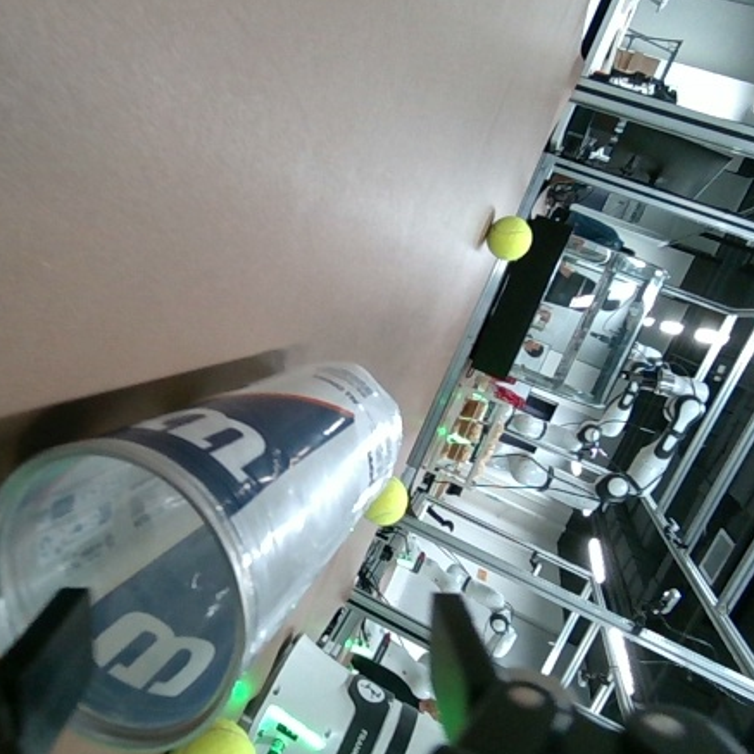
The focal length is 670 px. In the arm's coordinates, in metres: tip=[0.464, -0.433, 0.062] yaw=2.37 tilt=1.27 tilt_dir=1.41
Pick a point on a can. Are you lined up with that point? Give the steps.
Can: pixel (147, 534)
Going straight down, the gripper lands at: (63, 527)
Offset right in the picture ≈ 0.012 m
Offset up in the picture ≈ -0.017 m
Picture right, in the arm's axes = (cos(yaw), sin(yaw)) = (cos(2.37), sin(2.37)) = (-0.717, 0.697)
Picture up, in the arm's axes = (-sin(yaw), cos(yaw)) = (-0.697, -0.717)
Move = offset right × picture right + offset up × picture up = 0.012 × (-0.717, 0.697) + (-0.017) × (-0.697, -0.717) = (0.003, 0.021) m
New position = tip + move = (0.464, -0.433) + (0.003, 0.021) = (0.467, -0.412) m
Length of the move = √(0.003² + 0.021²) = 0.021 m
Lined up (within 0.02 m)? 0.021 ≥ 0.02, so no
